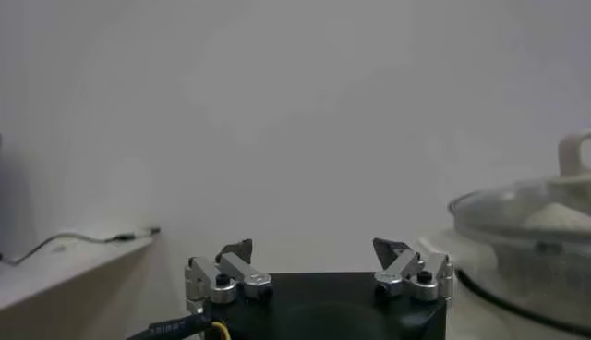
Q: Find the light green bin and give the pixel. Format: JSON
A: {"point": null}
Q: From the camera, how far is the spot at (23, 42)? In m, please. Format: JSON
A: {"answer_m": 0.612}
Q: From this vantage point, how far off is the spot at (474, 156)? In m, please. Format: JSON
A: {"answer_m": 0.585}
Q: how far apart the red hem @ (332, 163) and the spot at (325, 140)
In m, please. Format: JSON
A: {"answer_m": null}
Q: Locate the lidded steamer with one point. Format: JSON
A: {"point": [531, 242]}
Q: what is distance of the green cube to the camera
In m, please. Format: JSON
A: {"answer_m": null}
